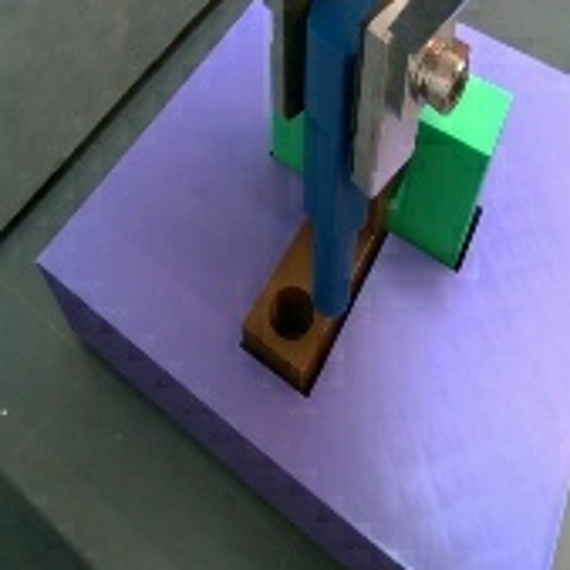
Q: Need depth of point (494, 345) from the camera.
A: roughly 22cm
Q: At what distance from the camera does point (504, 251) appear?
A: roughly 24cm
Q: Work out whether point (463, 133) or point (129, 446) is the more distant one.
A: point (129, 446)
Q: Which of point (69, 96) and point (291, 450) is at the front, depth-wise?
A: point (291, 450)
Q: How far back from the lens is point (11, 268)?
A: roughly 31cm
Q: Report the point-to-point distance between point (494, 345) and point (504, 251).
A: roughly 4cm
